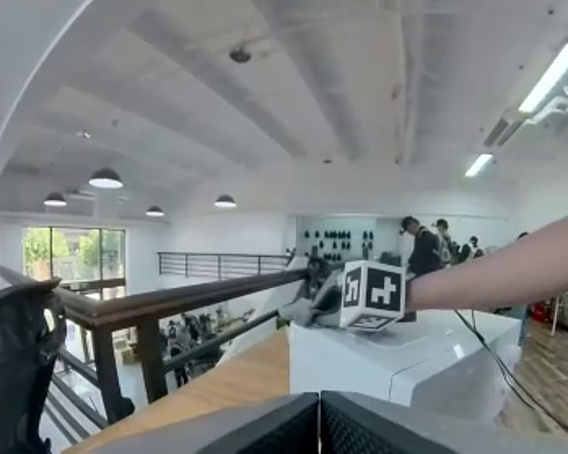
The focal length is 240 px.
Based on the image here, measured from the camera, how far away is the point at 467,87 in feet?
8.83

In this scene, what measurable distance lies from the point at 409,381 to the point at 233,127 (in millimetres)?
5565

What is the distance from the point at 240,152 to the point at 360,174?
303.0 centimetres

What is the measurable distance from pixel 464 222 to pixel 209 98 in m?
5.53

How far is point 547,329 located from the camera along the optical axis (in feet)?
8.04

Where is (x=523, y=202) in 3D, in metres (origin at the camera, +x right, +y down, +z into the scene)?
(4.832, -0.710, 3.711)

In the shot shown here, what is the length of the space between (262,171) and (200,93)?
305.3 centimetres

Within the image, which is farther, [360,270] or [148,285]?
[148,285]

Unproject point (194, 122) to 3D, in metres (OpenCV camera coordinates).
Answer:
(-1.842, -2.147, 4.934)

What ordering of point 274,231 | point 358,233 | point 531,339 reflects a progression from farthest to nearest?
point 274,231 → point 358,233 → point 531,339

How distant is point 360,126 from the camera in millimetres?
4581

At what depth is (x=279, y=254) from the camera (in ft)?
21.62

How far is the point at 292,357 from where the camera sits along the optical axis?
0.47m

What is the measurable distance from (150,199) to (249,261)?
11.232 ft

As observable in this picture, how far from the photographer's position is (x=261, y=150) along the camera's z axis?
20.169 ft

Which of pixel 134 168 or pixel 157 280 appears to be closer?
pixel 134 168

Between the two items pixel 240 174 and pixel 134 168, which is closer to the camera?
pixel 134 168

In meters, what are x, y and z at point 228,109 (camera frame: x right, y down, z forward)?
(-1.037, -2.157, 4.442)

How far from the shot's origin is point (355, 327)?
1.041 feet

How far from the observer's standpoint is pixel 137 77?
3367mm

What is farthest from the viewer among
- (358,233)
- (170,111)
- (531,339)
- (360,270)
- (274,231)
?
(274,231)

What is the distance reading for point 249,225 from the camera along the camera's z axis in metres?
6.98

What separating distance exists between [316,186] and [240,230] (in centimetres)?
251.7
